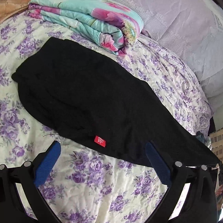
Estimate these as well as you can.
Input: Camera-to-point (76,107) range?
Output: 15.2 centimetres
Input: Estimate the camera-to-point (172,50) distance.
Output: 52.4 centimetres
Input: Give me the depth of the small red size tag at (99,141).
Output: 15.4 centimetres
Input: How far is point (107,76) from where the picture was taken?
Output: 21.8 centimetres
